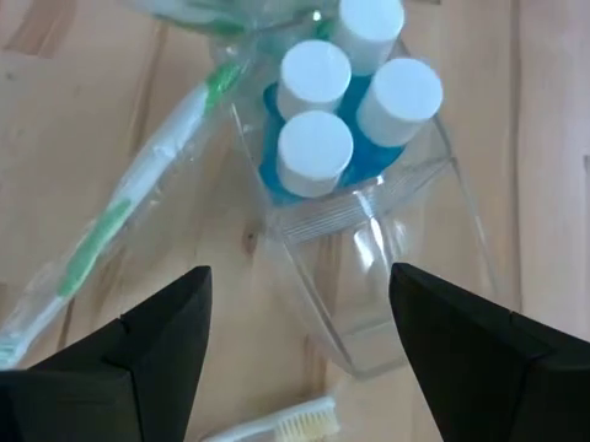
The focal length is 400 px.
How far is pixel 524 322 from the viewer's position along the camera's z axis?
0.252ft

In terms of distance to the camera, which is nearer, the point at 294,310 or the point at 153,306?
the point at 153,306

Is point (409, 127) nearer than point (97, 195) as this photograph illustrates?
Yes

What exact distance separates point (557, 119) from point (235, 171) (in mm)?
189

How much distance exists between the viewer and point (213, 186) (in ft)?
0.694

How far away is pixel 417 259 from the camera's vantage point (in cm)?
21.3

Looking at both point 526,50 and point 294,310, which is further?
point 526,50

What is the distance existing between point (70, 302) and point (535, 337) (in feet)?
0.642

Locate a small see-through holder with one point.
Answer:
[371,265]

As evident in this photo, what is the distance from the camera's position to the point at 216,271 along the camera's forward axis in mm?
202

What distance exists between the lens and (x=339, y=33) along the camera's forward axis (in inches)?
5.28

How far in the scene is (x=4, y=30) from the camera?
22.0 cm

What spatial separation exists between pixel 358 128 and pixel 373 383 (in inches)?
5.02

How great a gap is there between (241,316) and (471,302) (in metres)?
0.133

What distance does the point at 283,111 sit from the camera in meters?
0.136

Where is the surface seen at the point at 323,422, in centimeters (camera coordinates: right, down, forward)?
(1.3, 9.5, 19.0)

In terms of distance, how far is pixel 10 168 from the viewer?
20.3cm

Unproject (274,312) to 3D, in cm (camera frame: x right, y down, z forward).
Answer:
(-1.1, 4.6, 20.0)
